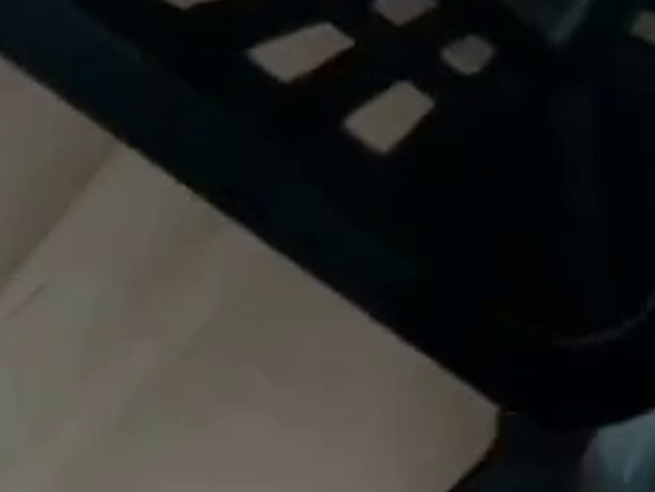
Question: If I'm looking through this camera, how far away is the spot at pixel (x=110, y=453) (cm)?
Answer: about 11.1 centimeters

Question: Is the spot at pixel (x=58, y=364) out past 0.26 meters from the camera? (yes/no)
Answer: no

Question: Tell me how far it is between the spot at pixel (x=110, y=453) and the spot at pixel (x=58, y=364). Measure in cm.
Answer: about 1.1 centimeters

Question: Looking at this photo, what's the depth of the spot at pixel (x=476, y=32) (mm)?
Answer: about 79 millimeters

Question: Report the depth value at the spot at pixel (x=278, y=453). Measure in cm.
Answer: about 10.6 centimeters

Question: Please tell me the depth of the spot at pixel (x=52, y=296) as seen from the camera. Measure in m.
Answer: about 0.107 meters

